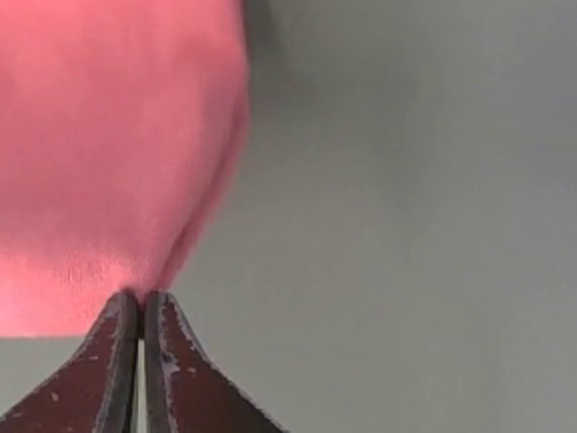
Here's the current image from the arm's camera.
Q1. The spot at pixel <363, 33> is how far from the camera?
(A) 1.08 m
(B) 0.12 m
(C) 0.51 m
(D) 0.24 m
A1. D

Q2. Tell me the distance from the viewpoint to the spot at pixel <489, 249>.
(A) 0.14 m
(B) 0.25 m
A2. B

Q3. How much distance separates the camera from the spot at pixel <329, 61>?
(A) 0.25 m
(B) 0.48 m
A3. A

